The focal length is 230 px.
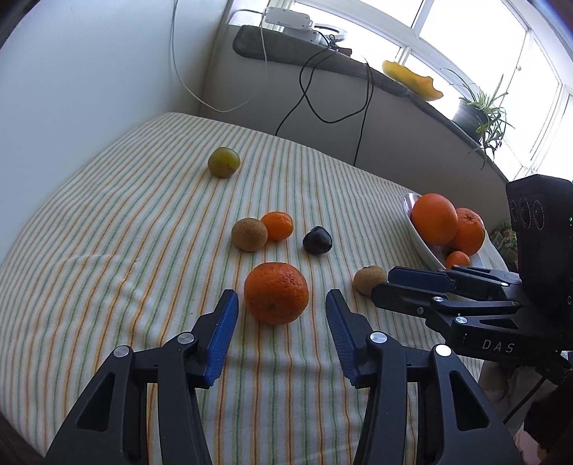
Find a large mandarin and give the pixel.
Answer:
[276,297]

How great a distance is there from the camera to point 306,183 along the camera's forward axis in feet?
0.883

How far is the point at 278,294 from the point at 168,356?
0.222ft

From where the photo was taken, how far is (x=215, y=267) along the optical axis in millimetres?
149

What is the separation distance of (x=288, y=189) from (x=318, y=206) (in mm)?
39

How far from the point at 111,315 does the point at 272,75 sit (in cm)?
51.7

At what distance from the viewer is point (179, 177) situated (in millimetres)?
205

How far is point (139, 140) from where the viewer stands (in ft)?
0.750

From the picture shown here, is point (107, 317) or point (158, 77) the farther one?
point (158, 77)

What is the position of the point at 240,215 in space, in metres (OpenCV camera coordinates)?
(-0.040, -0.015, 0.195)

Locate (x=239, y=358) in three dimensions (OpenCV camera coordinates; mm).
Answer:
(-26, 70, 110)

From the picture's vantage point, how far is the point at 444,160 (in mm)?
521

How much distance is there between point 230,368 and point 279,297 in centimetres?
4.9

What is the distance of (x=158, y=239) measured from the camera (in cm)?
14.7

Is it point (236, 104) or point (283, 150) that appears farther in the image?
point (236, 104)

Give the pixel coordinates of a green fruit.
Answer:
(223, 161)

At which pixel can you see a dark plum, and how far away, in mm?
(317, 240), 184 mm

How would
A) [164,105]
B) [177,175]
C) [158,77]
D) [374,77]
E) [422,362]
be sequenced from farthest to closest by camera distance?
[374,77], [164,105], [158,77], [177,175], [422,362]

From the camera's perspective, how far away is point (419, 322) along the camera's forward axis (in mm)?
169

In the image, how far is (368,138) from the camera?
20.10 inches

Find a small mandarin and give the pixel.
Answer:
(278,225)

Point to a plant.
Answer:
[482, 114]
